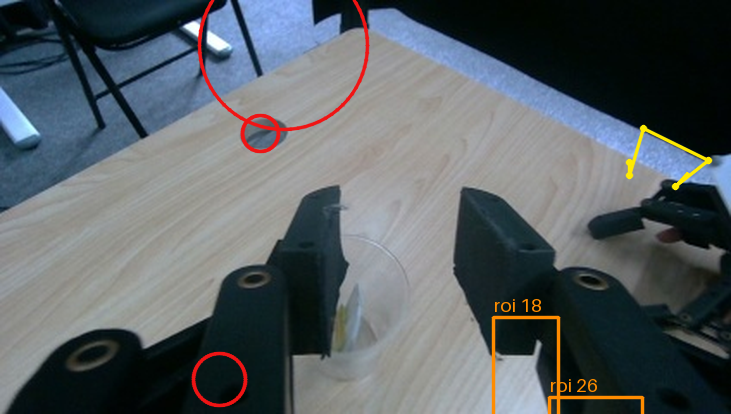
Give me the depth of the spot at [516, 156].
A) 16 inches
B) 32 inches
A
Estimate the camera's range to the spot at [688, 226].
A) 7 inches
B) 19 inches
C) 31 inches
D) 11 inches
D
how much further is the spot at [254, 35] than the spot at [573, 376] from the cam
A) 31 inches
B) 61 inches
B
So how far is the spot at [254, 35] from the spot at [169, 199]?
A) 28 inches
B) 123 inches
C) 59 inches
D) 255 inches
C
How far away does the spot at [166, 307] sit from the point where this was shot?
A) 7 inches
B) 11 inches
B
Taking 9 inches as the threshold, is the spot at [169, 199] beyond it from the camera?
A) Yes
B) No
A
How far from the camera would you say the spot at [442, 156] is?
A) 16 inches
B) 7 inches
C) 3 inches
A
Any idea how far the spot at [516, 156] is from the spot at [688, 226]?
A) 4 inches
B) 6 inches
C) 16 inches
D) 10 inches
B
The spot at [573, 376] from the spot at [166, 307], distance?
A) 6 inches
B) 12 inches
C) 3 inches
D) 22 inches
B
